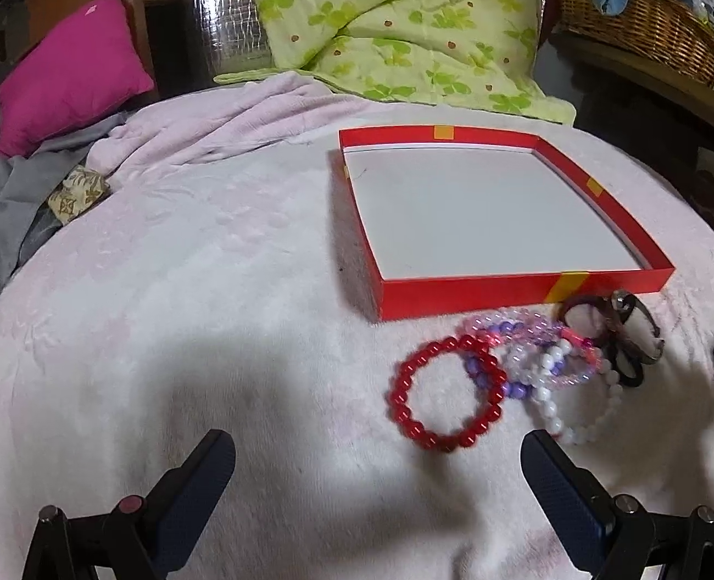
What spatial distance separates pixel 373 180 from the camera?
0.316 metres

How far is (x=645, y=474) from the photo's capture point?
114 millimetres

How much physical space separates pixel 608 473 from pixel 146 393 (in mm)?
269

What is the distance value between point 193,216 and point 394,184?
0.650 feet

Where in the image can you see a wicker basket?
(643, 14)

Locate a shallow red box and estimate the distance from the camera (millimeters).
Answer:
(463, 294), 186 millimeters

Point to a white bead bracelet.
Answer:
(579,399)

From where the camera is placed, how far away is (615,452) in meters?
0.128

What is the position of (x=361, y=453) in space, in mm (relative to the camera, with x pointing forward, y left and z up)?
(144, -2, -76)

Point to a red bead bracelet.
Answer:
(445,392)

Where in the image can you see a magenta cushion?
[73, 73]

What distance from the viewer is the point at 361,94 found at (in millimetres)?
596

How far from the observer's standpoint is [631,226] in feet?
0.805

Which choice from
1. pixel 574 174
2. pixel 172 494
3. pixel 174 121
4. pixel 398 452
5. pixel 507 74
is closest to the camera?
pixel 172 494

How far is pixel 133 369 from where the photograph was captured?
0.591ft

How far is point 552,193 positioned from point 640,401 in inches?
9.37

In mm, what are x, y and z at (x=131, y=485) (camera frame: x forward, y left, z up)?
(128, 124, -98)

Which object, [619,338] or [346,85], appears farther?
[346,85]

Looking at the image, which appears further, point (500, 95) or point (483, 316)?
point (500, 95)

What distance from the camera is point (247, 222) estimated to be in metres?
0.285

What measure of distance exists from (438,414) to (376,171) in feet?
0.832

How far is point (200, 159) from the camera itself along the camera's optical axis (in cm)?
47.7
